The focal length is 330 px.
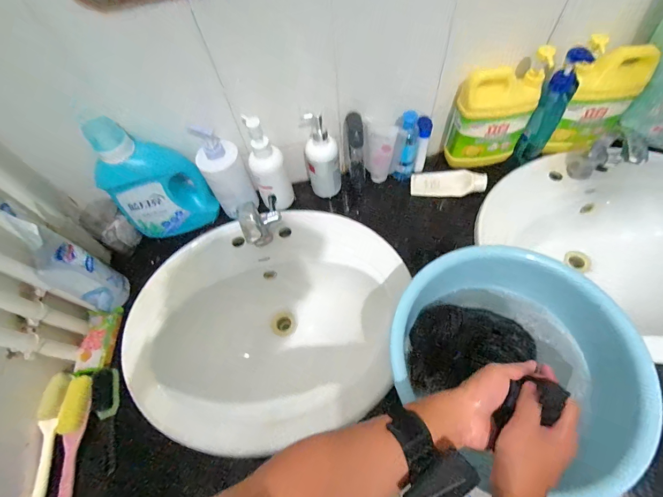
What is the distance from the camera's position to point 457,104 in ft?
2.14

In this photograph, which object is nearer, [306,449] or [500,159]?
[306,449]

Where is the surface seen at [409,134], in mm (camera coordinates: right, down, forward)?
(160, -232, 675)

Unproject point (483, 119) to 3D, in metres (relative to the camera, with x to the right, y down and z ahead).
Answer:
(0.297, -0.252, 0.645)

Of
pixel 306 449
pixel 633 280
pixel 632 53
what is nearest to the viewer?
pixel 306 449

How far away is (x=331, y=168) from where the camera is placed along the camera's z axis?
27.11 inches

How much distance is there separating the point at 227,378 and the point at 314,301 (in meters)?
0.23

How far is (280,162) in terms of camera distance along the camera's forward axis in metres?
0.67

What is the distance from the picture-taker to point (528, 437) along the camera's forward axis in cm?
34.1

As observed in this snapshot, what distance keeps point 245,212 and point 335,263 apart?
0.23 metres

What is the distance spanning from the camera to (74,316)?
0.61 metres

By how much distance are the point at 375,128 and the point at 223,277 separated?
1.452 feet

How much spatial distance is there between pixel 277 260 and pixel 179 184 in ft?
0.81

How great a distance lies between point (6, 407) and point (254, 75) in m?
0.66

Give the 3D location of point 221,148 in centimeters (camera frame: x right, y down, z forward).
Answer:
(-20.8, -18.9, 62.5)

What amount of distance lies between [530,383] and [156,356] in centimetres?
59.8

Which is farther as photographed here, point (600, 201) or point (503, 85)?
point (600, 201)

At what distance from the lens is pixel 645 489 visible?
988 millimetres

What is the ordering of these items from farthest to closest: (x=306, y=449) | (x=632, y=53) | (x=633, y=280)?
(x=633, y=280) → (x=632, y=53) → (x=306, y=449)

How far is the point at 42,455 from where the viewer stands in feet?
1.70

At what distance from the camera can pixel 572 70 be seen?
58.9 centimetres

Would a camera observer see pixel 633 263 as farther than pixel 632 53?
Yes

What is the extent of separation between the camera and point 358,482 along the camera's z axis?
333 mm
